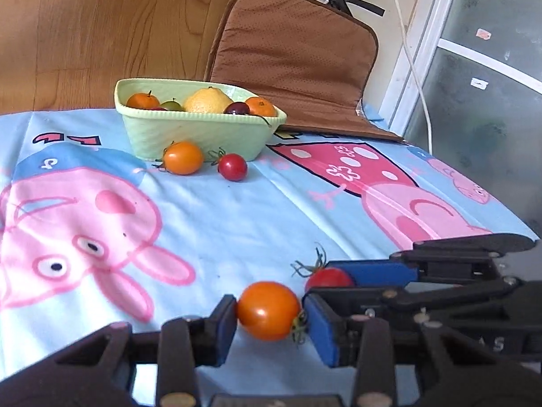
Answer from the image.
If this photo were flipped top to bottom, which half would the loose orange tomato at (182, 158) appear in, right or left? left
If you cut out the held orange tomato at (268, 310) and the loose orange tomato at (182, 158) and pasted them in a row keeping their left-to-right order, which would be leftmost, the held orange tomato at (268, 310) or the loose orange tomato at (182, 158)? the loose orange tomato
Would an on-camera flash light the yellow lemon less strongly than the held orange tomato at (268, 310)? yes
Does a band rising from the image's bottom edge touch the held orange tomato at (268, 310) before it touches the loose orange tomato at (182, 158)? yes
